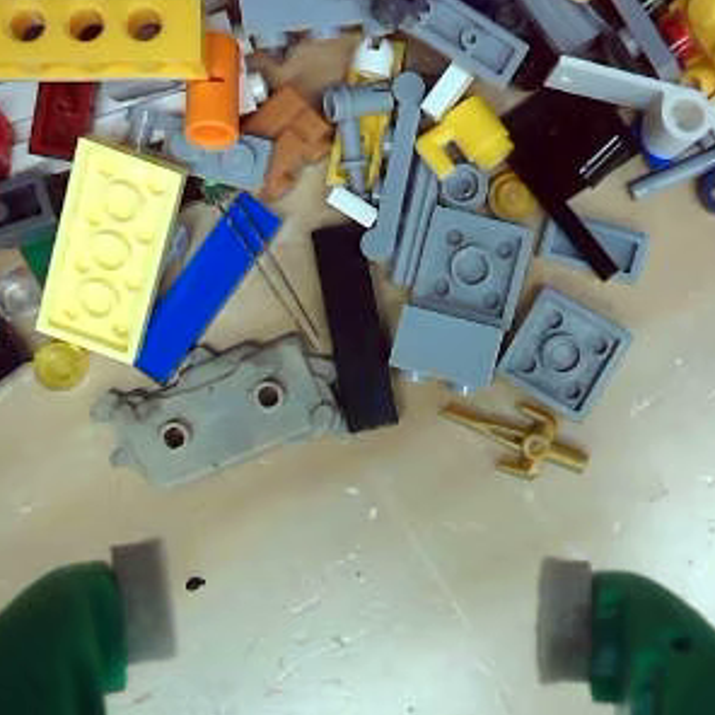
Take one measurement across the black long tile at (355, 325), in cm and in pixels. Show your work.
True size ≈ 4.5 cm
Edges: (341, 223), (370, 429)
Apparent size = √((370 − 341)² + (429 − 223)²) = 208 px
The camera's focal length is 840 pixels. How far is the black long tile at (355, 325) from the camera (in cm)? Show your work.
Distance from the camera = focal length × true size / apparent size = 840 × 4.5 / 208 = 18.2 cm
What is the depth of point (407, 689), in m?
0.196
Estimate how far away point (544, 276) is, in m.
0.193
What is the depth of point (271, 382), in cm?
18.4
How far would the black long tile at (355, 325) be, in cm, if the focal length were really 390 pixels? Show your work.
Distance from the camera = focal length × true size / apparent size = 390 × 4.5 / 208 = 8.4 cm
